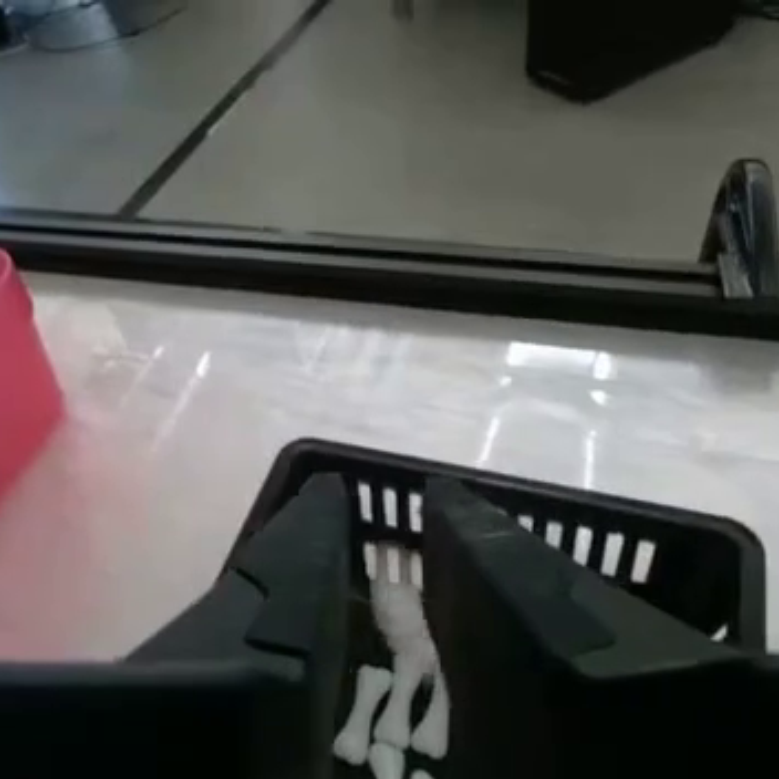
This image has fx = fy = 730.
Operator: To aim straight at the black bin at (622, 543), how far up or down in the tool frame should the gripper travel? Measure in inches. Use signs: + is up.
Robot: -1.5
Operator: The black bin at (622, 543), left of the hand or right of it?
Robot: right
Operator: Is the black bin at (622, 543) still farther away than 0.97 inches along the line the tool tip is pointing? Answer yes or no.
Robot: Yes.
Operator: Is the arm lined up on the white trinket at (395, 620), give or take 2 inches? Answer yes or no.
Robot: No.
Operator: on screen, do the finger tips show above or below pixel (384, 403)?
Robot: Below.
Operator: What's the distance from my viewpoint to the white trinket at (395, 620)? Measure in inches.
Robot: 8.0
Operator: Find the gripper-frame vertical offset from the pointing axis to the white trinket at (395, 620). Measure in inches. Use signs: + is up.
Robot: -2.9
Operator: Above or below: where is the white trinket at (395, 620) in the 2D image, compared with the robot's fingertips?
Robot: Below.
